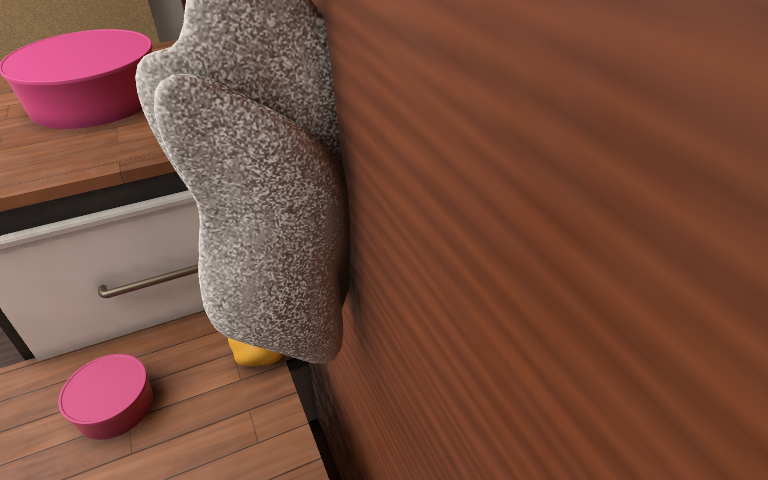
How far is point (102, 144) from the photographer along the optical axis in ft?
4.158

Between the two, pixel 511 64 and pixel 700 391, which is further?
pixel 511 64

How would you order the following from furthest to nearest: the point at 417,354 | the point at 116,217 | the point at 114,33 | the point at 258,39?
the point at 114,33 → the point at 116,217 → the point at 417,354 → the point at 258,39

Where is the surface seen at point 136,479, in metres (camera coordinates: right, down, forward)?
(-0.517, 0.501, 1.109)

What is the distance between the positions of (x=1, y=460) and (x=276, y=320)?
86.6 centimetres

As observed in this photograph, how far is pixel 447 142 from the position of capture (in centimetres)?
40.8

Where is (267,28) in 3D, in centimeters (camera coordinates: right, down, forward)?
(-12.8, -23.2, 58.1)

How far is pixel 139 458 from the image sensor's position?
3.753ft

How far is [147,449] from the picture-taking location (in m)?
1.160

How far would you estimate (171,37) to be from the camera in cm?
295.9

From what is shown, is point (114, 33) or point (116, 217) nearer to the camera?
point (116, 217)

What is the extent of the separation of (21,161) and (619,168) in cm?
135.5

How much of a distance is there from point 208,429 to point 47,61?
999mm

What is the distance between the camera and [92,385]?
1197 millimetres

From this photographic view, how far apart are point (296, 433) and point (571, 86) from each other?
108.5 cm

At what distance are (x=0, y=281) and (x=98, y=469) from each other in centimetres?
47.1

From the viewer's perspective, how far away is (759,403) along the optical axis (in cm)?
21.7

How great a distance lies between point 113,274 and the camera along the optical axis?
1.292 m

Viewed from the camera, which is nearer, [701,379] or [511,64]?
[701,379]

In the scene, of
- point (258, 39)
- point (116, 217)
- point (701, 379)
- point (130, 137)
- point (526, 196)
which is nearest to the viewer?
point (701, 379)

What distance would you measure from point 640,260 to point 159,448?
1.182 meters

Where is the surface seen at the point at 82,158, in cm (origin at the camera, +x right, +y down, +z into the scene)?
(-69.3, -18.7, 121.9)

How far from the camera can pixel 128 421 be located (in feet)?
3.864
